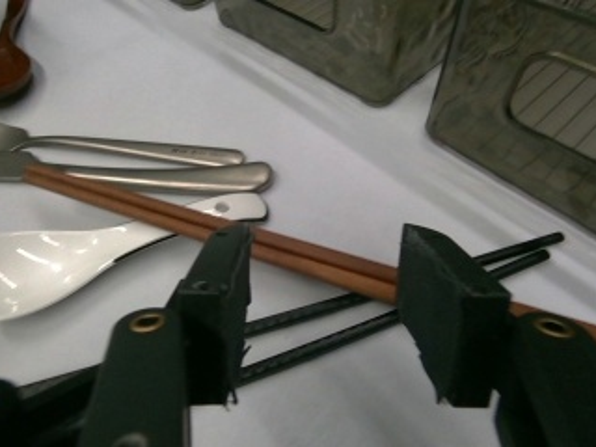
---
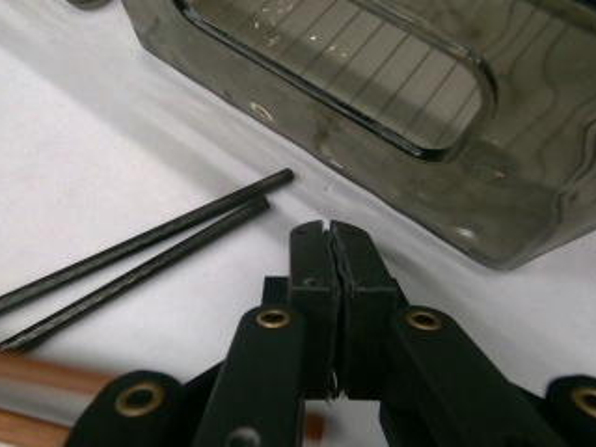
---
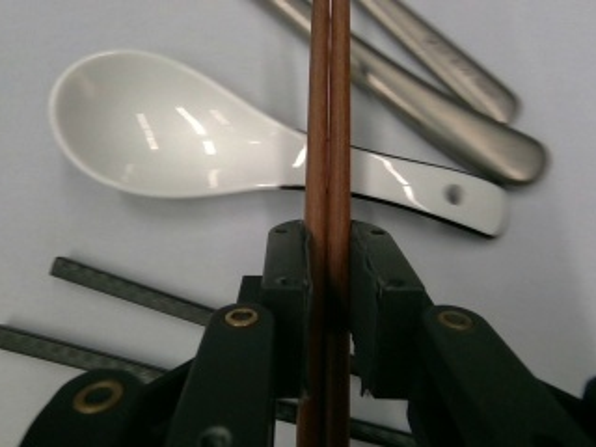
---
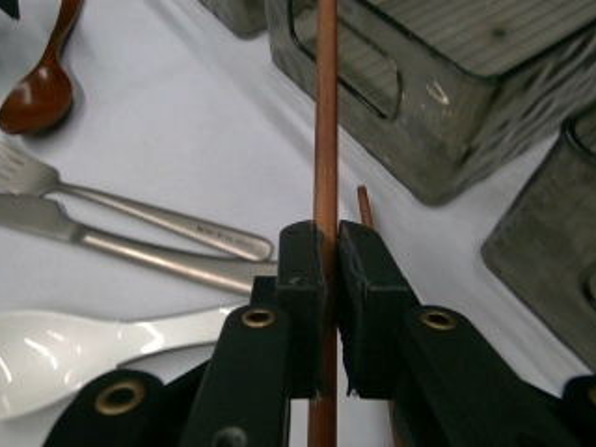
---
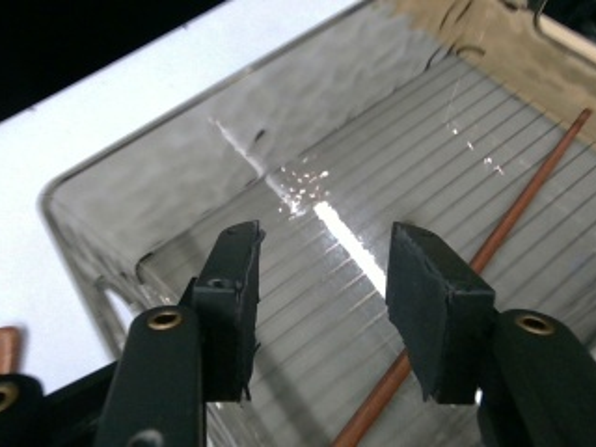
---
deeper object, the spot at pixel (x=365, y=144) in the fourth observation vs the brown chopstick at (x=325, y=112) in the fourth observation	The spot at pixel (x=365, y=144) in the fourth observation
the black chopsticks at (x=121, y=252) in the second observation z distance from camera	12cm
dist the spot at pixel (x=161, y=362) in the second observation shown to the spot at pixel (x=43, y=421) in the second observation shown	3cm
